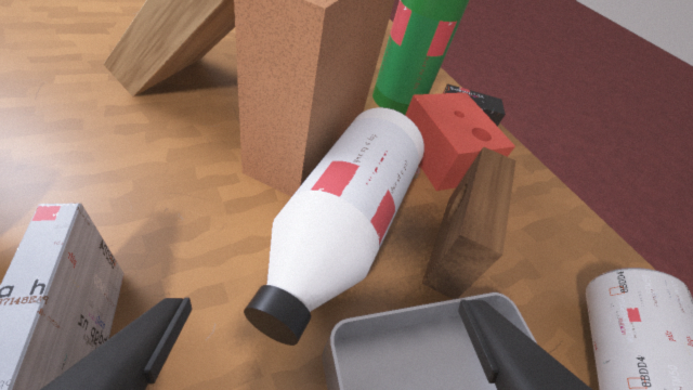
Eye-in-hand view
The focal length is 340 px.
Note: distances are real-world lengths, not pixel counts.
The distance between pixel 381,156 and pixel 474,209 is 64 millimeters.
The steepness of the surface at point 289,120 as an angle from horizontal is 90 deg.
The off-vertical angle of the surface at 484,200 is 90 deg.
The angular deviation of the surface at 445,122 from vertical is 90 deg.
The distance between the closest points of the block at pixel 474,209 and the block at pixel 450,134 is 10 millimeters.
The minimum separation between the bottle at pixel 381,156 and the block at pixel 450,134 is 22 millimeters.
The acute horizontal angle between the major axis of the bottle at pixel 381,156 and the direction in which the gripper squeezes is 65 deg.
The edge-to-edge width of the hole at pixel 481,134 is 17 millimeters.
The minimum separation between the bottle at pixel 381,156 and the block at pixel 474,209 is 35 millimeters.
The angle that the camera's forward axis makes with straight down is 42 deg.
